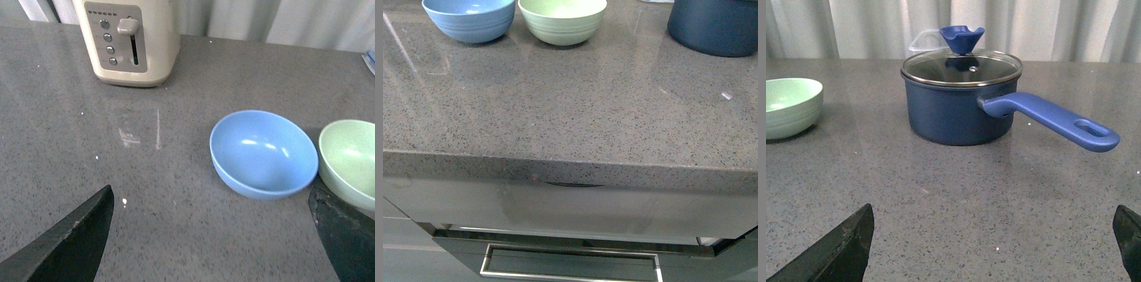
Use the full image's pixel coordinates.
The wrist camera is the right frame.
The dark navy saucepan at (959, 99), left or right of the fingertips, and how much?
Left 1.3 centimeters
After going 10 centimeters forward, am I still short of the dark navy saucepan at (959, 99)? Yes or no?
Yes
